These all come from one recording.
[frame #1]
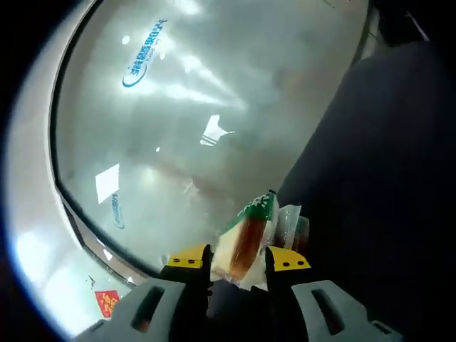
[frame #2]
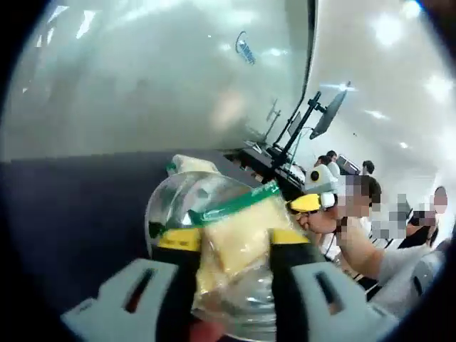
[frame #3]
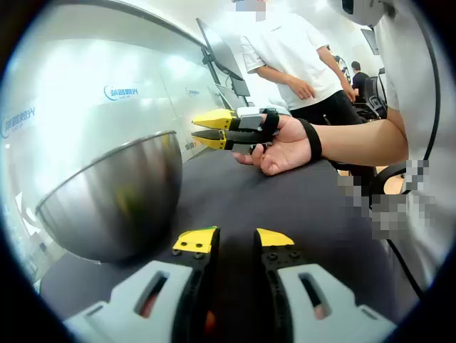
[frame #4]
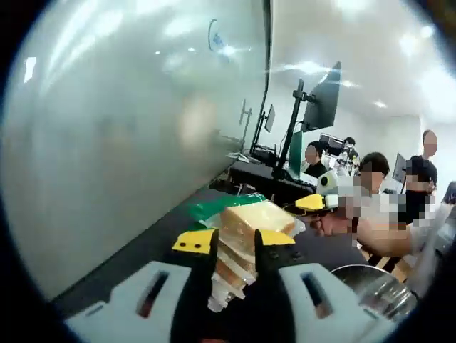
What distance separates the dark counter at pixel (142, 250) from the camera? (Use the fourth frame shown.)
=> Around 246 mm.
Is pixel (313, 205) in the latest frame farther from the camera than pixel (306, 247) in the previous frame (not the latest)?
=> Yes.
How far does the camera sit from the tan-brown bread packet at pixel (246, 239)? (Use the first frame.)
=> Around 136 mm.
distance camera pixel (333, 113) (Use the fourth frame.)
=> Around 560 mm.
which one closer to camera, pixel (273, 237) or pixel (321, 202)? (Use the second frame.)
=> Pixel (273, 237).
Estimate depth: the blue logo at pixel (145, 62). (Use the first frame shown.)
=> Around 285 mm.
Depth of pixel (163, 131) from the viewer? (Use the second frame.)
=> Around 465 mm.
